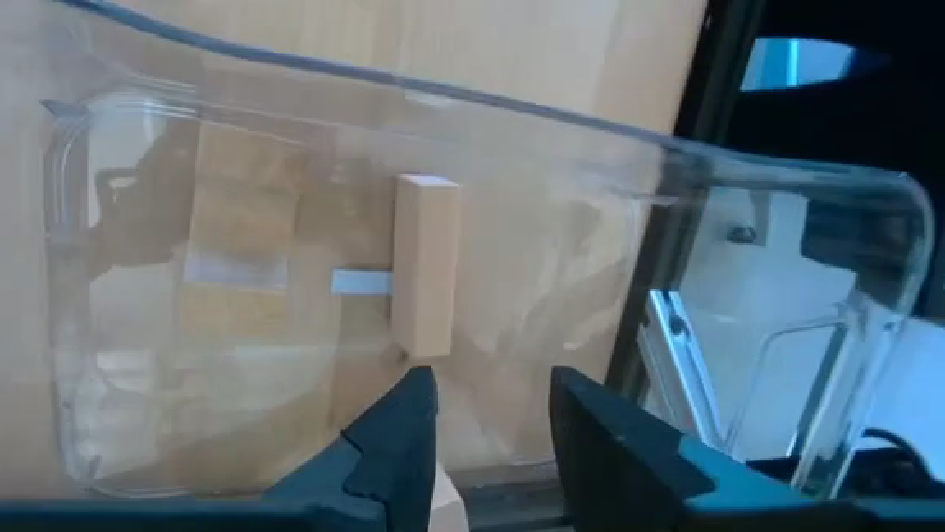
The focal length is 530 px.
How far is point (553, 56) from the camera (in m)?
0.21
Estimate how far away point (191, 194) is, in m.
0.17
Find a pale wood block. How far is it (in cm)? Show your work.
Pixel: (425, 194)
Endpoints: (393, 264), (454, 268)
Span in the image = √((454 - 393)² + (268 - 264)²) = 61 px
True span ≈ 2.4 cm
Distance = focal length · true span / span in the image = 530 · 2.4 / 61 = 20.9 cm
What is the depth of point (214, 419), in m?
0.20
